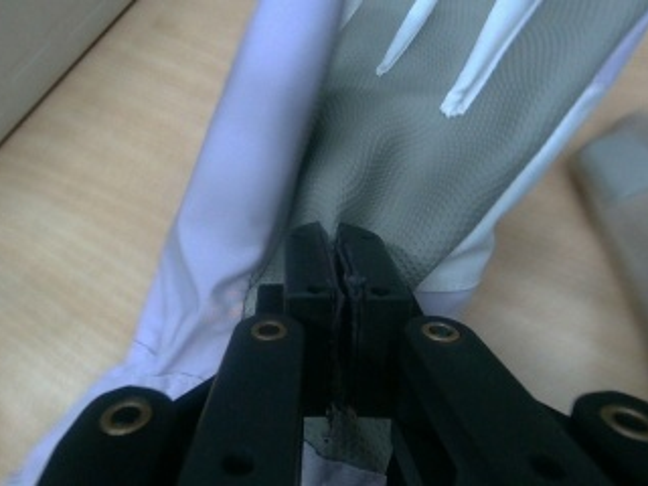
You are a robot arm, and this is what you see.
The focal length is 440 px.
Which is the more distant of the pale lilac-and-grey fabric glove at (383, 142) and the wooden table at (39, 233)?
The wooden table.
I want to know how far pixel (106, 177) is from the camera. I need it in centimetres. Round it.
20 cm.
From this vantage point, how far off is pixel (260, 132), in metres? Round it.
0.11 m.
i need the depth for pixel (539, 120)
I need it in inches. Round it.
5 in.
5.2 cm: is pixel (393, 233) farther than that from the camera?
Yes.
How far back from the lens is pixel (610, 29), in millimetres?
119 mm.
